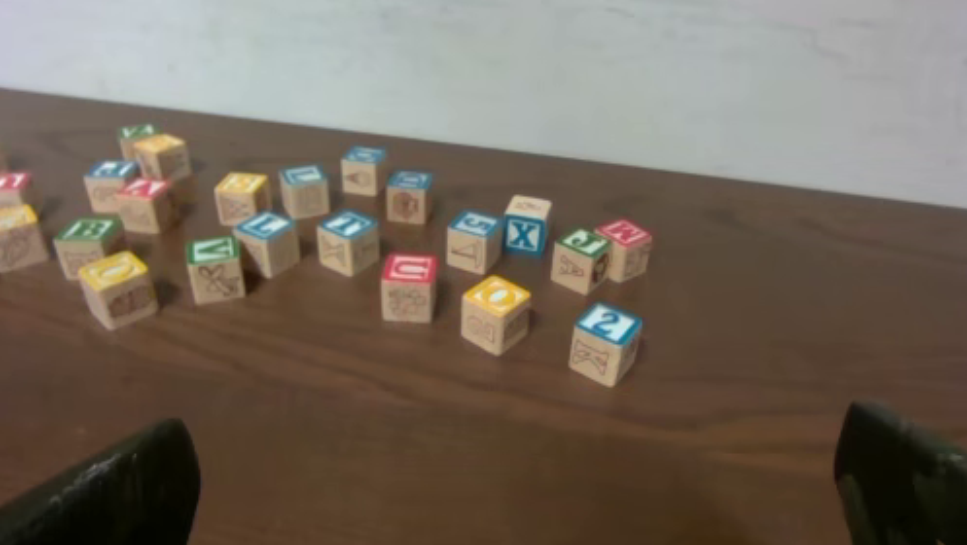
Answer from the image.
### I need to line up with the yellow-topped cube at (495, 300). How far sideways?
Left by 0.006 m

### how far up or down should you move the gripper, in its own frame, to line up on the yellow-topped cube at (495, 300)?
Down by 0.111 m

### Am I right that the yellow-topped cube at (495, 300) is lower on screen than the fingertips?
No

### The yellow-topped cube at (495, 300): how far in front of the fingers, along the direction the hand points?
0.244 m

